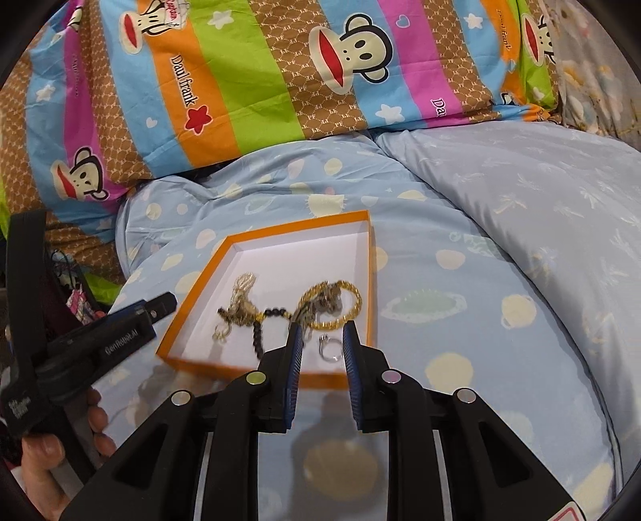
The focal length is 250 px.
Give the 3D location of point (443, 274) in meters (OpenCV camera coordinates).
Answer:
(0.116, 0.004, 0.217)

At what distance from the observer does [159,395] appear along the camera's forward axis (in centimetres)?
19.2

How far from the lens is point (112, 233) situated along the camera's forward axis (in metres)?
0.565

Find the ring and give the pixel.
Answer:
(329, 348)

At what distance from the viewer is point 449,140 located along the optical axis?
1.340 feet

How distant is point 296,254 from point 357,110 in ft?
1.318

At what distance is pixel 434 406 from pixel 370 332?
0.112 meters

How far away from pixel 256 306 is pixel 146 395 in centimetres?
16.8

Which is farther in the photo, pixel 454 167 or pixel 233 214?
pixel 233 214

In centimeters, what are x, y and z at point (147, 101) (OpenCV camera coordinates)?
(-42.1, -40.7, 38.1)

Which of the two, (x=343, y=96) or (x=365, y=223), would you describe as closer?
(x=365, y=223)

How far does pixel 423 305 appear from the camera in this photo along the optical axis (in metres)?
0.199

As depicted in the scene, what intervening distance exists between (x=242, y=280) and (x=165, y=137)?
459 millimetres

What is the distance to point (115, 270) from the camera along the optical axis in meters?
0.590

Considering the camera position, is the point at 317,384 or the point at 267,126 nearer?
the point at 317,384

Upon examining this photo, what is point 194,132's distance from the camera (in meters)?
0.452

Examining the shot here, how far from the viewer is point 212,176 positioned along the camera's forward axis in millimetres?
555

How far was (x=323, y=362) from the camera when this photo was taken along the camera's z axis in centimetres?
18.7
